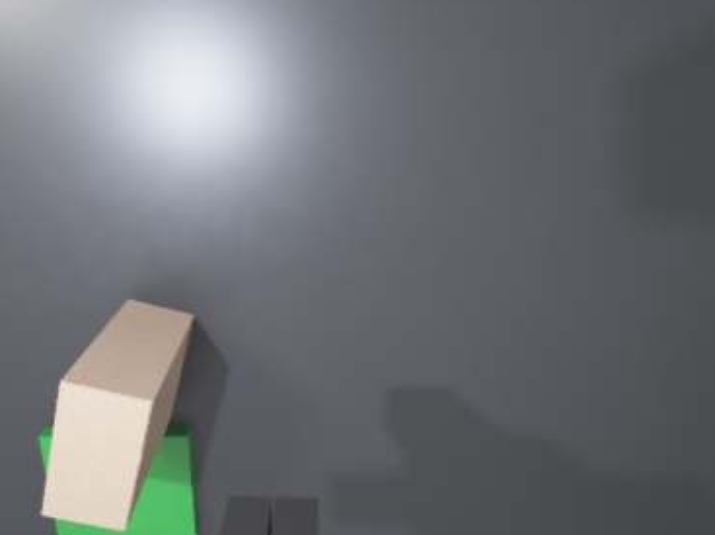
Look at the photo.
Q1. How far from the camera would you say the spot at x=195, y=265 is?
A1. 29.4 centimeters

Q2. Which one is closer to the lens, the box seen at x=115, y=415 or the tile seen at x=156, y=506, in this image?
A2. The box

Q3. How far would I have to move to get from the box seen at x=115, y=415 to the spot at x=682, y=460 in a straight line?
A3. 38.1 centimeters

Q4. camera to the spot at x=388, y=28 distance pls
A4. 26.7 centimeters

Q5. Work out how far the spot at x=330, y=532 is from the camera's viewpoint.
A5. 37.0 centimeters

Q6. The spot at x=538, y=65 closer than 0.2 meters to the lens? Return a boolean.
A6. False

